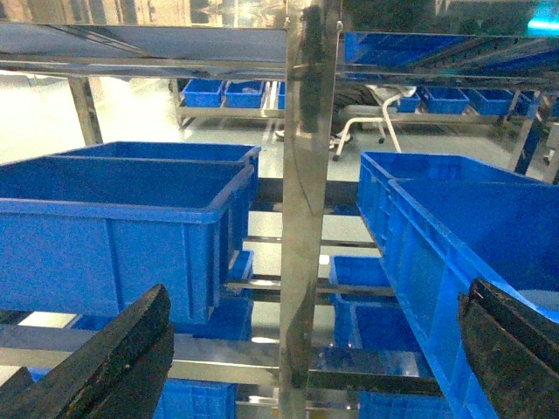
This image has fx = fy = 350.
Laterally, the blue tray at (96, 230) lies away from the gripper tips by 25cm to the left.
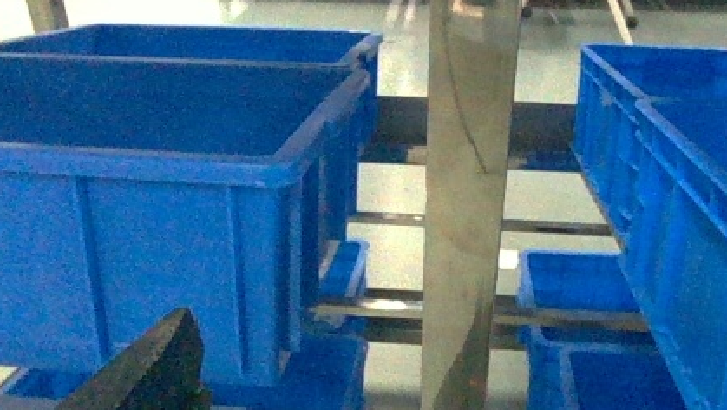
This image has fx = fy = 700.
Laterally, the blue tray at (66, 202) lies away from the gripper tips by 24cm to the left.
